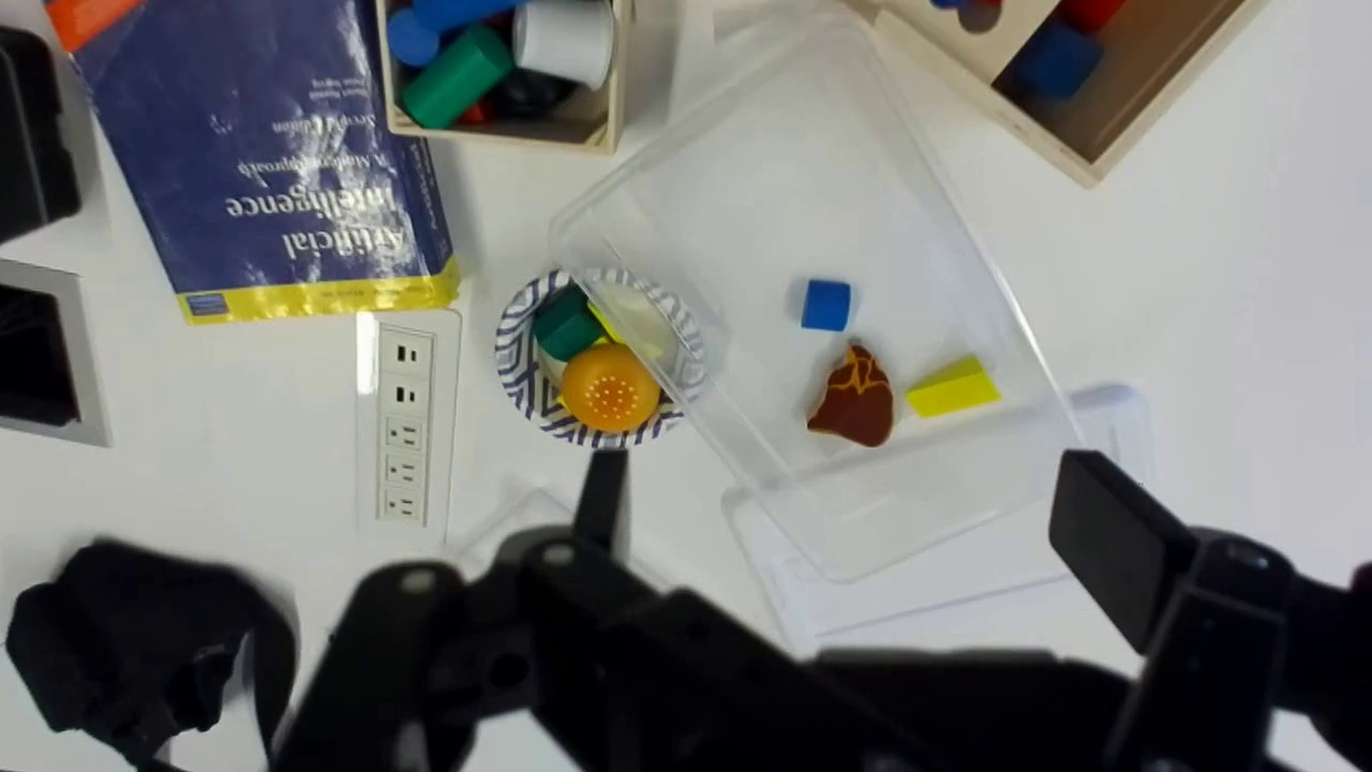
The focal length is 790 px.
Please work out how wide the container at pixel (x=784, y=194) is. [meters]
~0.238 meters
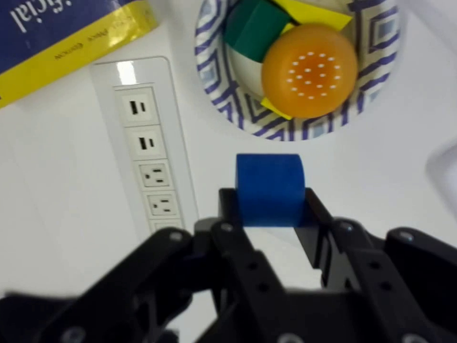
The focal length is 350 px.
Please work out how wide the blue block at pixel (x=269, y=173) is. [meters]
~0.030 meters
